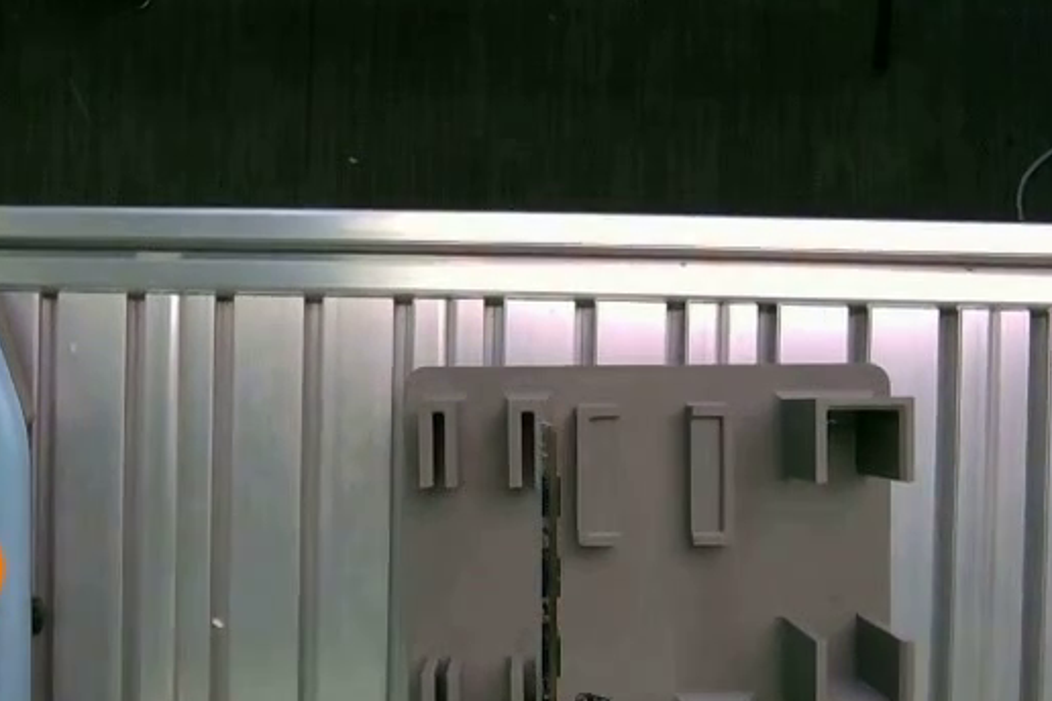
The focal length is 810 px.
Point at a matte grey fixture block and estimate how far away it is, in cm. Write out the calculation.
Location: (692, 547)
Edge pixels: (396, 595), (887, 595)
Apparent size = 887 − 396 = 491 px
True size ≈ 21.1 cm
Depth = focal length × true size / apparent size = 810 × 21.1 / 491 = 34.8 cm
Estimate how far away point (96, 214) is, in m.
0.353
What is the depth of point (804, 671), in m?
0.320
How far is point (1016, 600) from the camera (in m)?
0.350
